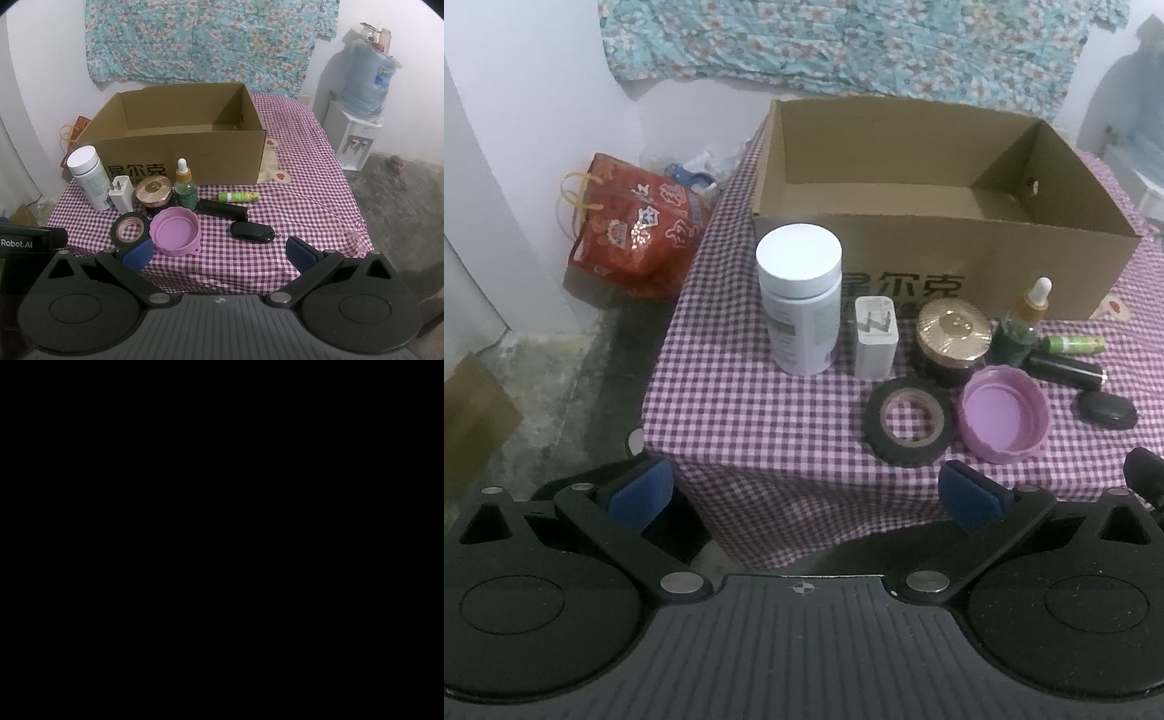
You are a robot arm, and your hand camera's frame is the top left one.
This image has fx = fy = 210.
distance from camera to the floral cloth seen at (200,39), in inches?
33.1

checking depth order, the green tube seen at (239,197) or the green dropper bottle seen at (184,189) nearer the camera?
green dropper bottle

